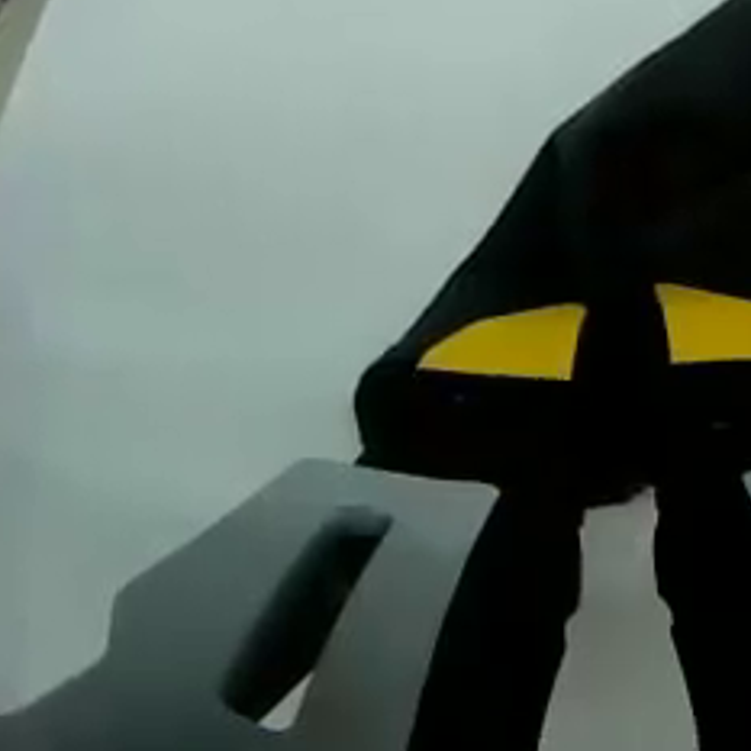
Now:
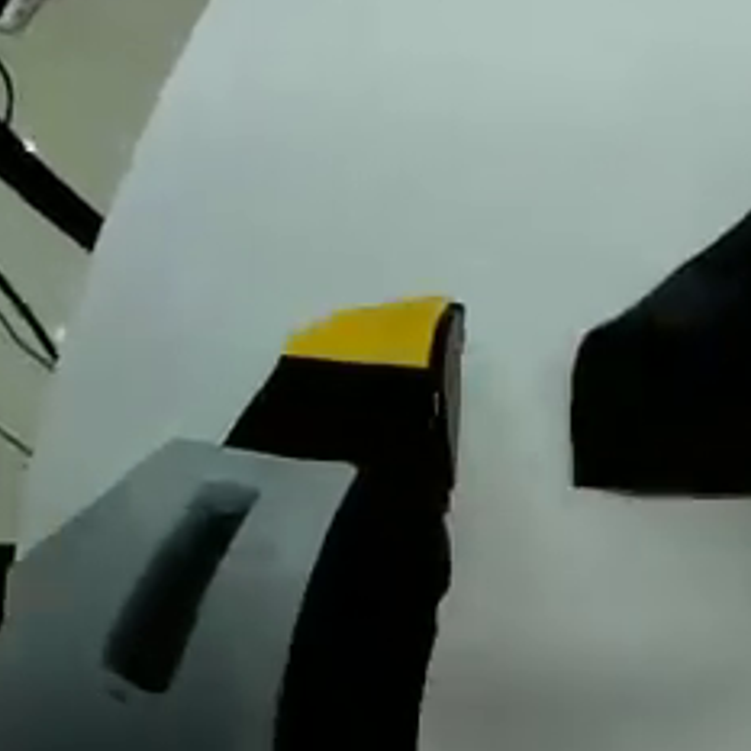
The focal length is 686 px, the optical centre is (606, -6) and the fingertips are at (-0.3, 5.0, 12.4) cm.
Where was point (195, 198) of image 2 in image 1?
[46, 215]
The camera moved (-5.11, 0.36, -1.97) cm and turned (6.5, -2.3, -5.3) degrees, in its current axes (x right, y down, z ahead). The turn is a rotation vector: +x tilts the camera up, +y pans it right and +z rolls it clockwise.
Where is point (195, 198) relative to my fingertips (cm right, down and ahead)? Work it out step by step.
In image 1: (46, 215)
Lens distortion: too large to triangulate
Depth by eye ≈ 17.1 cm
Right of the camera ≈ -12.3 cm
Down from the camera ≈ 6.1 cm
Offset = (right, down, depth) - fingertips = (-12.3, 6.1, 17.1) - (-0.3, 5.0, 12.4) = (-12.0, 1.1, 4.7) cm
Would closing now pinch that exact spot? no
